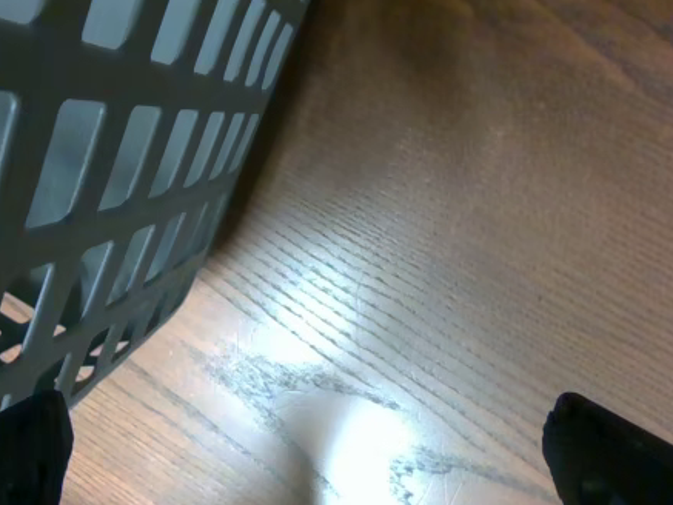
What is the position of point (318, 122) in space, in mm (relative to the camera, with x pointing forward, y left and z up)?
(245, 9, 64)

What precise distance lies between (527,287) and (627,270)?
0.139 ft

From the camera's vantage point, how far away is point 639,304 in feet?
0.762

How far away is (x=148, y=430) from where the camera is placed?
30.4cm

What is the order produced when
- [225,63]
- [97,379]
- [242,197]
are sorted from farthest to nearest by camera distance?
[242,197], [97,379], [225,63]

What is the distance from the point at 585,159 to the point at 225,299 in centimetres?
19.0

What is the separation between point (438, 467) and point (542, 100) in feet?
0.619

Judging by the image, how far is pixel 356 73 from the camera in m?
0.237

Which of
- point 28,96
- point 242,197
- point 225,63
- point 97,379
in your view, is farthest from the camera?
point 242,197

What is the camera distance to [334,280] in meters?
0.260

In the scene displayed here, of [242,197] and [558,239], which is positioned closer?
[558,239]

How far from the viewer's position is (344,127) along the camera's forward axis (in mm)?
243

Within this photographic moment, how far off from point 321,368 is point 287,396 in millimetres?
27

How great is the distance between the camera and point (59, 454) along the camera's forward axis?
94 millimetres

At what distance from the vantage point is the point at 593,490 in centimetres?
8.5

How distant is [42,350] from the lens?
11.7 centimetres

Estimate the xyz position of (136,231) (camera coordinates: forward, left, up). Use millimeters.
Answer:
(136, 56, 6)

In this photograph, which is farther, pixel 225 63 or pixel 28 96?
pixel 225 63

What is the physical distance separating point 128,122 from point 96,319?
0.205 feet

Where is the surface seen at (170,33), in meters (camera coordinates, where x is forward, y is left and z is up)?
(0.107, 0.037, 0.049)

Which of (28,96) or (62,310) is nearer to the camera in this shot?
(28,96)

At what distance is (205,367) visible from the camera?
28.7 cm

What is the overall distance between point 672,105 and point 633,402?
0.134m
